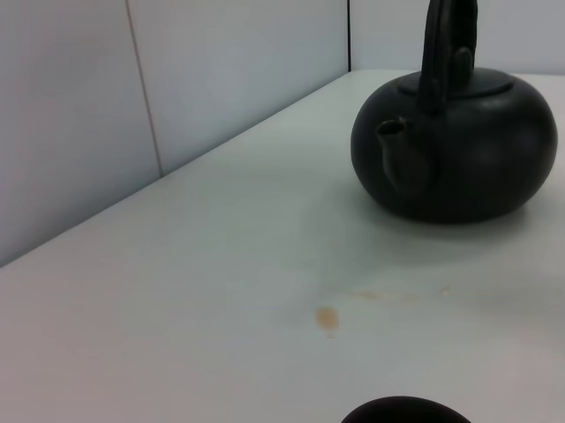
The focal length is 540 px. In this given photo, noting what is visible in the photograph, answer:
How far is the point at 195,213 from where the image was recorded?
41.7cm

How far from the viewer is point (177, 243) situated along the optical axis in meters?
0.379

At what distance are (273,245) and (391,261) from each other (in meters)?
0.080

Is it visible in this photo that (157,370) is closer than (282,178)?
Yes

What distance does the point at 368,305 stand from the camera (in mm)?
296

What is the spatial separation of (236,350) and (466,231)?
6.97 inches

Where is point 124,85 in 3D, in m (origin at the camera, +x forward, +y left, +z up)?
(0.438, 0.123, 0.104)

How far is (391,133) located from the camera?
0.296 meters

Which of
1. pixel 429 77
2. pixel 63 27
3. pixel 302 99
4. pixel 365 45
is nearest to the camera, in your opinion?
pixel 429 77

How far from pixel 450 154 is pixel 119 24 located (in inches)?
10.66

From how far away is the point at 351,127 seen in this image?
1.864ft

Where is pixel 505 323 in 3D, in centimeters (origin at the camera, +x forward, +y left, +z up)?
(27.3, -11.5, -5.6)

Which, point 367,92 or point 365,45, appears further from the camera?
point 365,45

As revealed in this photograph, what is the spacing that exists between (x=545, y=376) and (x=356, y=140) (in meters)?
0.195

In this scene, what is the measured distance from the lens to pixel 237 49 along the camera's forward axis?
555mm

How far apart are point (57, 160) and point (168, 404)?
0.228 meters

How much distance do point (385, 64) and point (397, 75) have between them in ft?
0.132

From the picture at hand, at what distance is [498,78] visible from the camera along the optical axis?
35.2cm

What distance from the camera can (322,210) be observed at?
15.89 inches

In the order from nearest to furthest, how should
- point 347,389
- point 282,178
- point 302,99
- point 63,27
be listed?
point 347,389 → point 63,27 → point 282,178 → point 302,99

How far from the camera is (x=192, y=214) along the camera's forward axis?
418 millimetres

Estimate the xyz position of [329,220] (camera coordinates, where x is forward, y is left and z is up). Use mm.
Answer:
(388, -38, -5)
